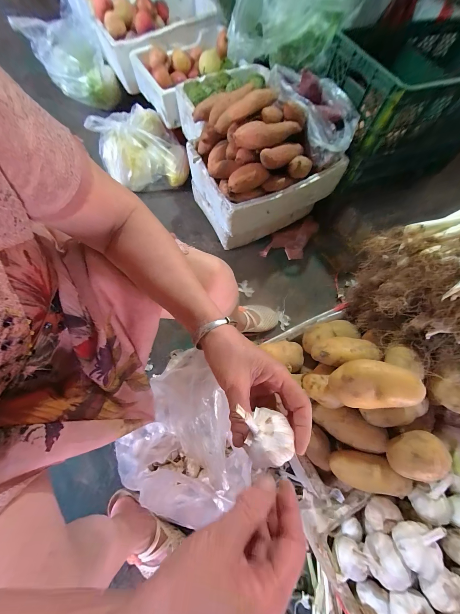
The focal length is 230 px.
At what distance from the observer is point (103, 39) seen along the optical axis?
3.259ft

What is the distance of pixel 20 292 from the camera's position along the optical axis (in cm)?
21.2

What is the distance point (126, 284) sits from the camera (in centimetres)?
33.6

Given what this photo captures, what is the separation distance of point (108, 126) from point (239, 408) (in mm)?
1116

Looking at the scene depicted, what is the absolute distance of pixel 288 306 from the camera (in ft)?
2.88

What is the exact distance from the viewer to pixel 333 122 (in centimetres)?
65.6

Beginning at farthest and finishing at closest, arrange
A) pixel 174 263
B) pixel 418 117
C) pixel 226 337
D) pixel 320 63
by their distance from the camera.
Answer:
pixel 320 63, pixel 418 117, pixel 174 263, pixel 226 337

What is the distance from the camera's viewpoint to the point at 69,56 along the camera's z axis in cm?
101.9

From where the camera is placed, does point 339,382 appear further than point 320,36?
No

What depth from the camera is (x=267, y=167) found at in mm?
636

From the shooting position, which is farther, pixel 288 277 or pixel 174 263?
pixel 288 277

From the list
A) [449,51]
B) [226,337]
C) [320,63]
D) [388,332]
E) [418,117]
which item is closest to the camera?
[226,337]

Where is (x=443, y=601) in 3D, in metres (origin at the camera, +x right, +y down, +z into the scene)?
(0.302, 0.418, 0.320)

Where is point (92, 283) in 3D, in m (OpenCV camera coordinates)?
(-0.207, -0.036, 0.339)

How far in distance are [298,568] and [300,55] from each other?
3.924 feet

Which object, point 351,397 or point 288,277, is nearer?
point 351,397

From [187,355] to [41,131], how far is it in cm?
58.2

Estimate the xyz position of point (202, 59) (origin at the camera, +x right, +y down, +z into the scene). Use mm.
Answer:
(-116, -1044, 953)

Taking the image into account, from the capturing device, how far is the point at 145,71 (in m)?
0.89

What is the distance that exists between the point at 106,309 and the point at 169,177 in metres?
0.80

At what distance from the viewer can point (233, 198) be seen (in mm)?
672

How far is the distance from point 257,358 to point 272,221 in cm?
71.7
